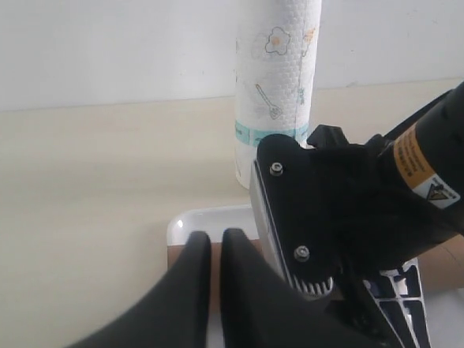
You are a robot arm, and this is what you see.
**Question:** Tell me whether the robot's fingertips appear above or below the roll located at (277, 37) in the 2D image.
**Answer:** The robot's fingertips appear below the roll located at (277, 37) in the 2D image.

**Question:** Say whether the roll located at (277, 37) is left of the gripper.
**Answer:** no

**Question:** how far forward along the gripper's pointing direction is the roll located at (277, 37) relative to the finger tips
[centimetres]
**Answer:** Counting only the direction the gripper points, the roll located at (277, 37) is ahead of the jaw tips by 26.9 centimetres.

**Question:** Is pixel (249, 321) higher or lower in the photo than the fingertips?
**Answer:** In the photo, pixel (249, 321) appears lower than the fingertips.

